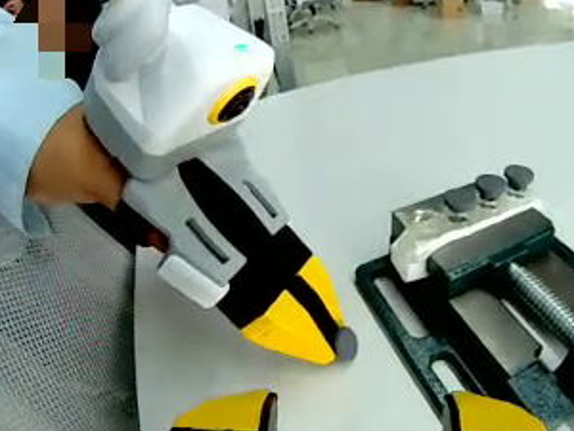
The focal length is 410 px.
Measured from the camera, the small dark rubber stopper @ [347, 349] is 21 centimetres away.
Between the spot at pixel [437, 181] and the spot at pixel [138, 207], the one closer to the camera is the spot at pixel [138, 207].
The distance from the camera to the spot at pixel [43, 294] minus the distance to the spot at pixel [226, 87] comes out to 9 centimetres.
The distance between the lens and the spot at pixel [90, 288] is 28 centimetres.
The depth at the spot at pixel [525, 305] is 18 centimetres.
